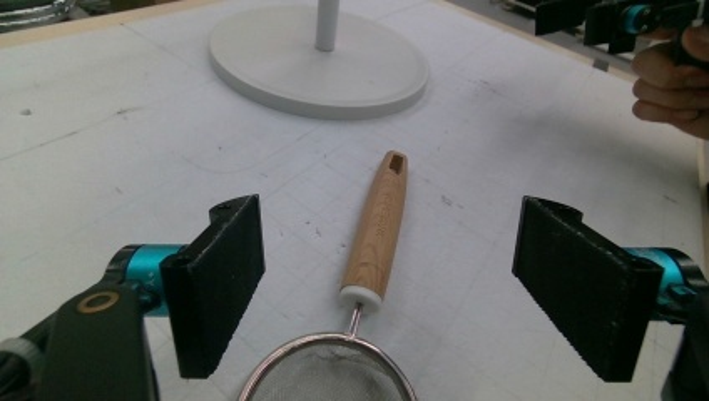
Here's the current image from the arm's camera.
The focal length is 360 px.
The breadth of the handle @ (380, 229) is about 22 mm.
As far as I can tell, the handle @ (380, 229) is 196 mm from the camera.
